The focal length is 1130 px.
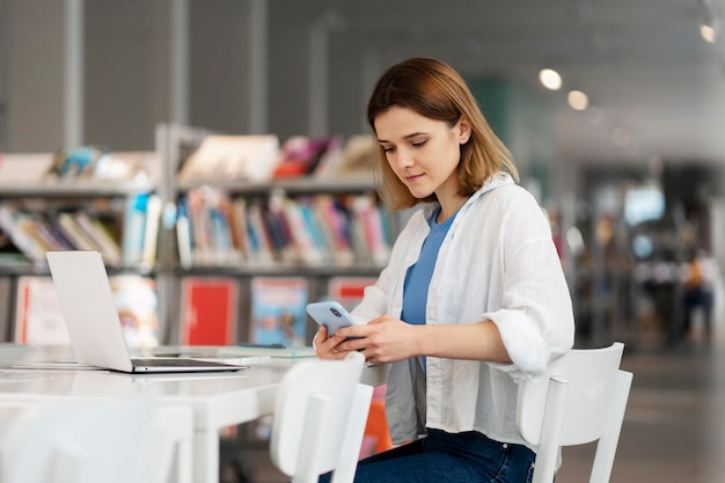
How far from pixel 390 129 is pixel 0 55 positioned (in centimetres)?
675

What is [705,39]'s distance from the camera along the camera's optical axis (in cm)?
1145

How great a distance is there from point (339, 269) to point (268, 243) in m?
0.43

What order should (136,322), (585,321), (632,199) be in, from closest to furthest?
(136,322), (585,321), (632,199)

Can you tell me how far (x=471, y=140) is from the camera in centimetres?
220

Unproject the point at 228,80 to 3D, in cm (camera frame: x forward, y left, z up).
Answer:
(1029, 122, 147)

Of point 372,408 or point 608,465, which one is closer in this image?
point 608,465

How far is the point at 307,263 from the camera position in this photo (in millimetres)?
5328

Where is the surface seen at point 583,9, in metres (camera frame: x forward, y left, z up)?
(11.42, -2.24, 2.35)

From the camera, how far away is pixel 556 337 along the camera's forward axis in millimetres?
1917

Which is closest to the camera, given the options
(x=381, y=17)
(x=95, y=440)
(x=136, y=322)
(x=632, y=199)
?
(x=95, y=440)

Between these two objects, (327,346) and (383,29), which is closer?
(327,346)

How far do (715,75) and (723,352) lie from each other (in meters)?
3.25

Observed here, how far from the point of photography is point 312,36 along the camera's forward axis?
12.4 meters

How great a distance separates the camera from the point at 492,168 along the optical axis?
86.2 inches

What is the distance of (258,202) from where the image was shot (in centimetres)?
554

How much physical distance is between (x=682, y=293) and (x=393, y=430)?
14481 mm

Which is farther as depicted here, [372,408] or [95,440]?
[372,408]

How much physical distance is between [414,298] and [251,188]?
343cm

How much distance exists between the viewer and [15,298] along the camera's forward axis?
5.65m

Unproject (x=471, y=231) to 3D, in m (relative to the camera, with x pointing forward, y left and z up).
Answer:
(2.13, -0.21, 0.02)

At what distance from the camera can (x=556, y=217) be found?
38.1 ft

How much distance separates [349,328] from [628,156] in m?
19.0
